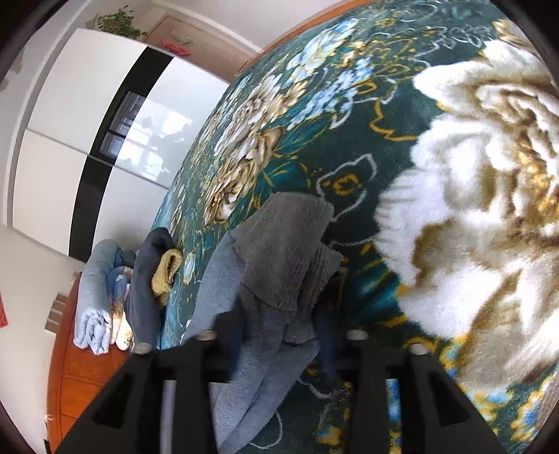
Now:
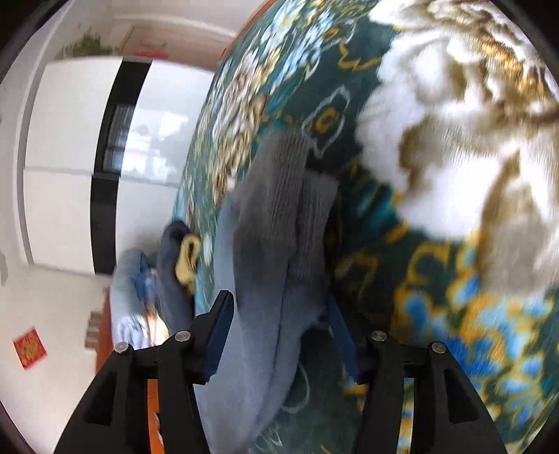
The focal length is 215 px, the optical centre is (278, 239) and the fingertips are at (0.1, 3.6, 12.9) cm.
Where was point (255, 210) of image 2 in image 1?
[262, 269]
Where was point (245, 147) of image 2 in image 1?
[249, 178]
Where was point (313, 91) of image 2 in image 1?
[337, 146]
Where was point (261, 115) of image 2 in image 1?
[273, 150]
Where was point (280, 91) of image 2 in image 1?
[300, 131]
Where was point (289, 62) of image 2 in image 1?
[315, 102]
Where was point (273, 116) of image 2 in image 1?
[286, 157]
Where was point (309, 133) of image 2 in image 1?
[324, 190]
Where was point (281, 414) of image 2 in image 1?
[249, 447]
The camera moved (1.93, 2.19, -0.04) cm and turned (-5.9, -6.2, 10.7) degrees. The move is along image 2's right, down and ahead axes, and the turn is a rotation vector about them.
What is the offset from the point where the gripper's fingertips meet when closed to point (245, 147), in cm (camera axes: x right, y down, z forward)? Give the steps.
Match in image 1: (249, 178)
Lens distortion: too large to triangulate
Depth by eye ≈ 27.0 cm
Right of the camera ≈ -4.5 cm
Down from the camera ≈ -12.5 cm
From the fingertips = (right, down, depth) - fingertips = (-4.5, -12.5, 27.0) - (0.1, 3.6, 12.9) = (-4.6, -16.1, 14.1) cm
Between the fingers? no
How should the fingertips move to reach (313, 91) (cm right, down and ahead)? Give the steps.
Match in image 1: (337, 146)
Lens distortion: large, but it has little effect on this depth
With the camera's turn undone = (337, 146) rotated by (5.9, 6.2, -10.7) degrees = (344, 102)
Parallax in x = 344 - 313 = 31 px
Pixels from centre = 344 - 278 = 66 px
Depth = (focal length * move right - pixels from centre * move ahead) / parallax = (215 * 1.93 - 66 * (-0.04)) / 31 = (414.95 - (-2.64)) / 31 = 417.59 / 31 = 13.5 cm
Right of the camera ≈ 2.7 cm
Down from the camera ≈ -11.4 cm
From the fingertips = (right, down, depth) - fingertips = (2.7, -11.4, 13.5) - (0.1, 3.6, 12.9) = (2.6, -15.0, 0.6) cm
Between the fingers? no
